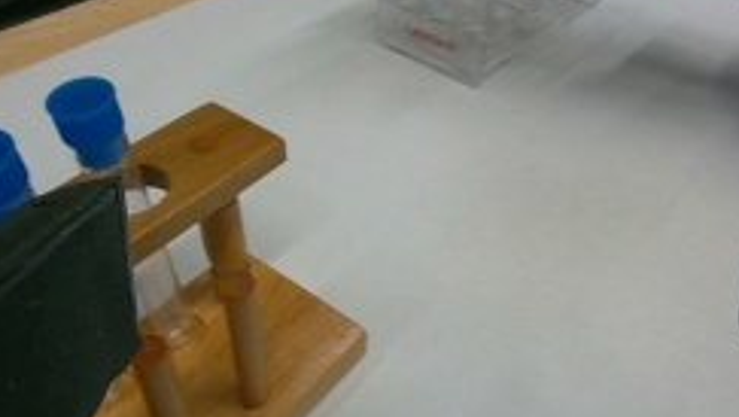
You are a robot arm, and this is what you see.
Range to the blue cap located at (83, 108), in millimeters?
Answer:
It's roughly 156 mm from the lens.
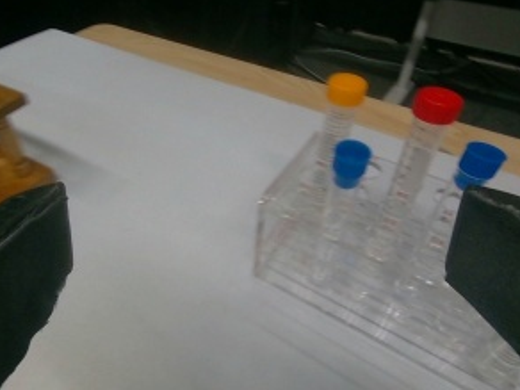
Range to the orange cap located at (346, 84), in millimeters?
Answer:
It's roughly 212 mm from the lens.
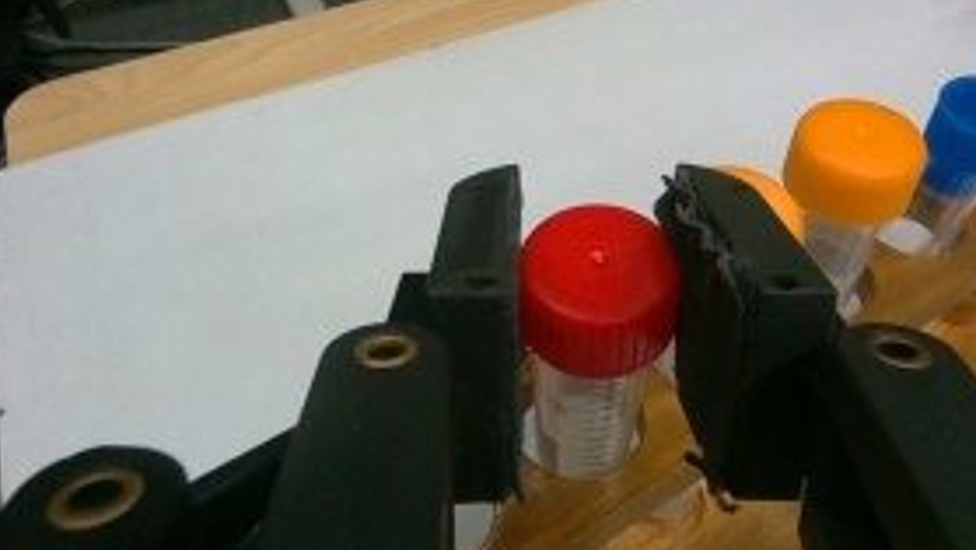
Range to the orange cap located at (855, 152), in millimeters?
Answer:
It's roughly 121 mm from the lens.
